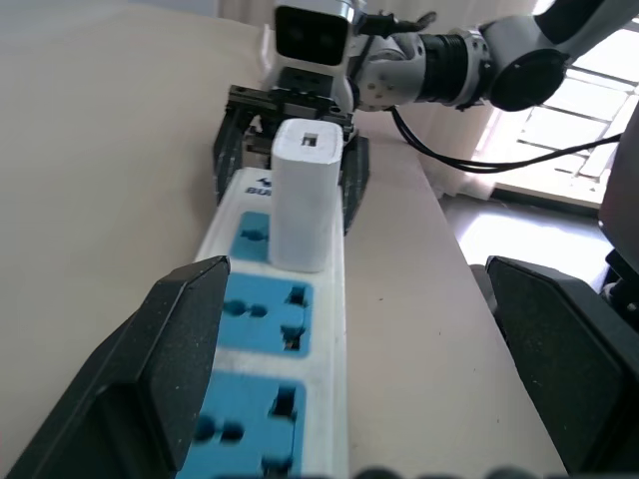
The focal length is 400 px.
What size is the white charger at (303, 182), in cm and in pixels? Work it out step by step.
Physical size ≈ 6.2 cm
Endpoints: (296, 270), (309, 120)
Size in pixels = √((309 − 296)² + (270 − 120)²) = 151 px
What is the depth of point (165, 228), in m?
0.218
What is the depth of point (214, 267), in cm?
9.3
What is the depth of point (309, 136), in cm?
15.4
